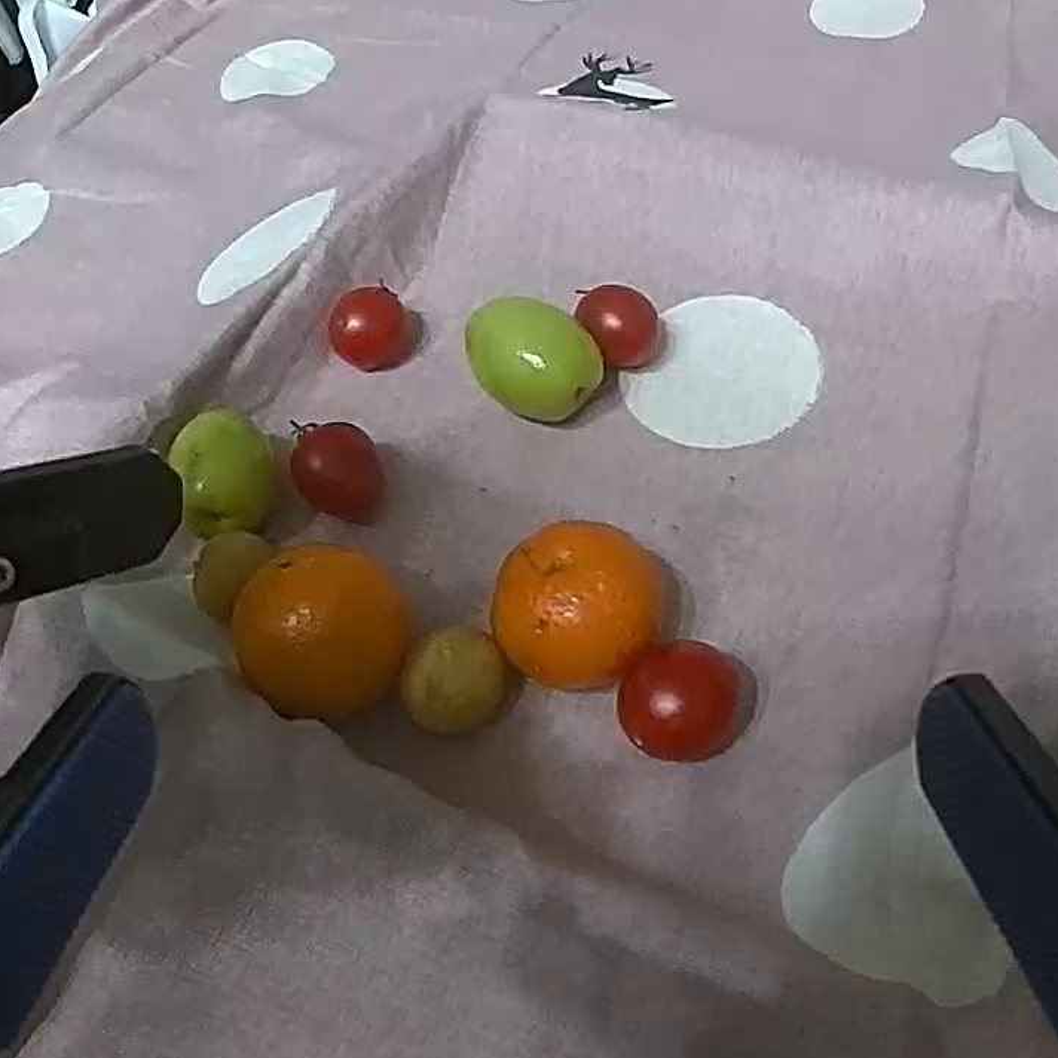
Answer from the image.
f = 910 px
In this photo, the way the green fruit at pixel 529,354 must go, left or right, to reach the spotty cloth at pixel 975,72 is right.
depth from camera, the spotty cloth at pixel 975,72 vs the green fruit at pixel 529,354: farther
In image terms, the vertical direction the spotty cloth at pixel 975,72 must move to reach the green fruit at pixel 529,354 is down.
